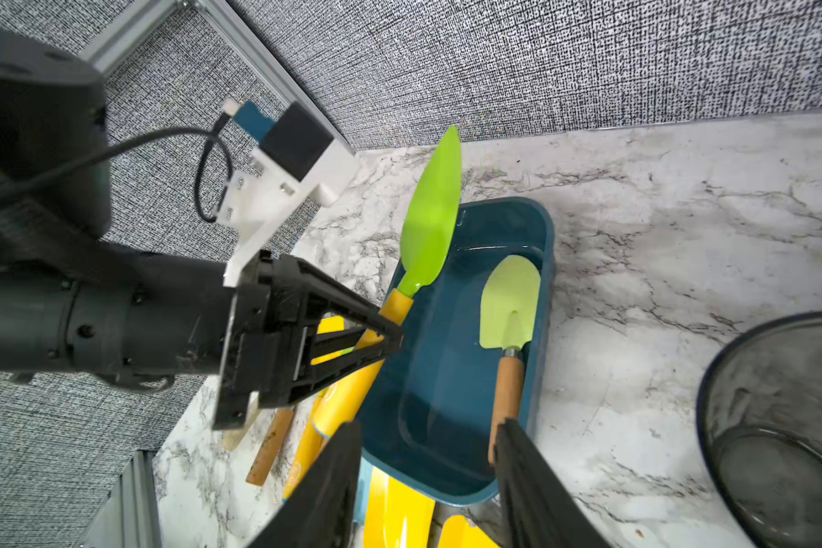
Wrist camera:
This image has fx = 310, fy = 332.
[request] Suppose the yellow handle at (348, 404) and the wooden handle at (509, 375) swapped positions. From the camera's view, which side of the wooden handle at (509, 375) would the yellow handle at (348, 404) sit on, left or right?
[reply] Right.
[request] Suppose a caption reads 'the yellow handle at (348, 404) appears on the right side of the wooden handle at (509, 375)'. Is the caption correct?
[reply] No.
